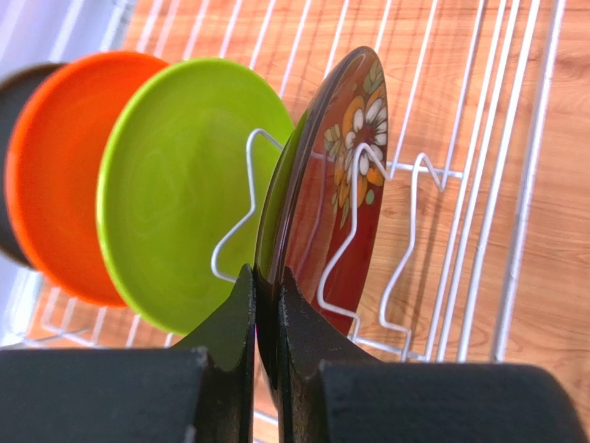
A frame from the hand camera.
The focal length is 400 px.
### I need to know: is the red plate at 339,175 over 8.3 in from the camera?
no

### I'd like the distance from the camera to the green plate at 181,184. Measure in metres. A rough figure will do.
0.20 m

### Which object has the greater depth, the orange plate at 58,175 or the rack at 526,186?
the rack

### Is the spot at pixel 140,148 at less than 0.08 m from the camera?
no

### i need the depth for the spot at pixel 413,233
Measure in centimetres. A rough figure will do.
27 cm

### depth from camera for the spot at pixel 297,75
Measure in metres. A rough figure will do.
0.32 m

